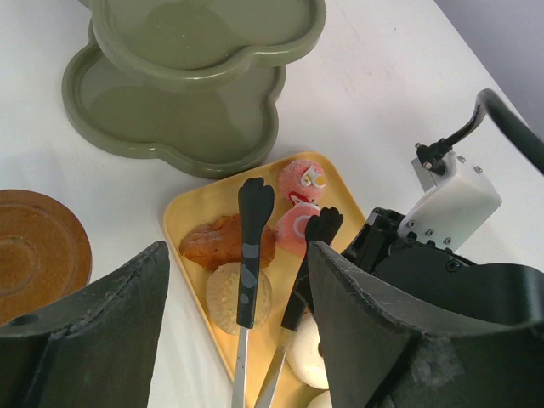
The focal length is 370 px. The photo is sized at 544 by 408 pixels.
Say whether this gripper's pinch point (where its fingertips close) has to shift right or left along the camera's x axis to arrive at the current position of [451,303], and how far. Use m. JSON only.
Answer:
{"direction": "right", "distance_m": 0.078}

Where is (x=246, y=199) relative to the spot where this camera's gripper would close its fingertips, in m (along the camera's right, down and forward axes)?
(-0.005, -0.022, 0.117)

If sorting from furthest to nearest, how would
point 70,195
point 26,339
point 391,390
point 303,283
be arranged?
point 70,195, point 303,283, point 391,390, point 26,339

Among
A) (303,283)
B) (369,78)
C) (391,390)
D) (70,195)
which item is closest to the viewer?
(391,390)

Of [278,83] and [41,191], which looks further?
[278,83]

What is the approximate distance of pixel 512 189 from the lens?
0.565 m

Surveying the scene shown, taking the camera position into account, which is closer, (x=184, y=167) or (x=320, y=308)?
(x=320, y=308)

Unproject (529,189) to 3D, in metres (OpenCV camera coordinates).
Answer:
(0.385, -0.021, 0.578)

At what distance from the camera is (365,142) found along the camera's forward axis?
50.7 centimetres

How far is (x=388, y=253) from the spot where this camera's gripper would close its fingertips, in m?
0.138

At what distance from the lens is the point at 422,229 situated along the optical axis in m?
0.257

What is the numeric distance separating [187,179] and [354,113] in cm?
26.1

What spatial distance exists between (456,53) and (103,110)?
0.593 metres

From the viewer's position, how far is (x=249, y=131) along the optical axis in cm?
44.3

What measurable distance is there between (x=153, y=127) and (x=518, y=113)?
23.99 inches

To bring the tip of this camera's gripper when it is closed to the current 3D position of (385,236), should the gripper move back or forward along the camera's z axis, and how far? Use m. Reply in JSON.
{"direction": "forward", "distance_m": 0.099}

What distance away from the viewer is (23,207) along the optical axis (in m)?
0.243

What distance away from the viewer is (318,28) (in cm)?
33.0

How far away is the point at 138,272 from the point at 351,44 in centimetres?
56.9

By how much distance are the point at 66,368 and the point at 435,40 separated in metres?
0.740

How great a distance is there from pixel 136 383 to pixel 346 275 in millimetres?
65

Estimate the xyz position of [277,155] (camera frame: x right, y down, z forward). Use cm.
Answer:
(0.6, -6.0, 45.2)

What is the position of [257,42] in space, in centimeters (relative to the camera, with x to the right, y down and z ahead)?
(-1.3, -13.9, 31.5)

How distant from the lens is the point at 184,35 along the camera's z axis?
30.3 cm

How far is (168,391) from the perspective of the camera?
0.316 meters

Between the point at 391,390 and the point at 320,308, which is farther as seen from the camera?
the point at 320,308

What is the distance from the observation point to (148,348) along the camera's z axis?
10.9 centimetres
